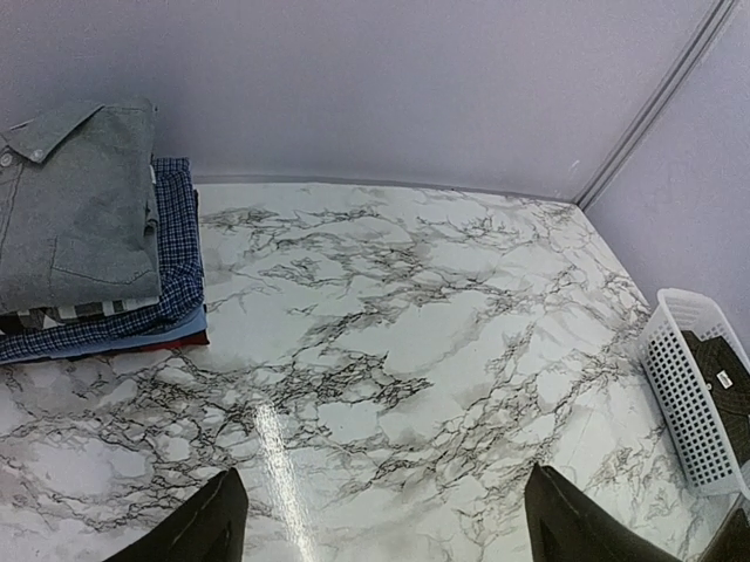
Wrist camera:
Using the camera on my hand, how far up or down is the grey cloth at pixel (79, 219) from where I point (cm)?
Up 3.9 centimetres.

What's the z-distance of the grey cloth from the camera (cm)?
22.6 centimetres.

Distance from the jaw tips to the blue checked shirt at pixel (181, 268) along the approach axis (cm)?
23.2 centimetres.

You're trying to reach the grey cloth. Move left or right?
Left.

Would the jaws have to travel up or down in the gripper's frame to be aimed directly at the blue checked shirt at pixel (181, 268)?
Down.

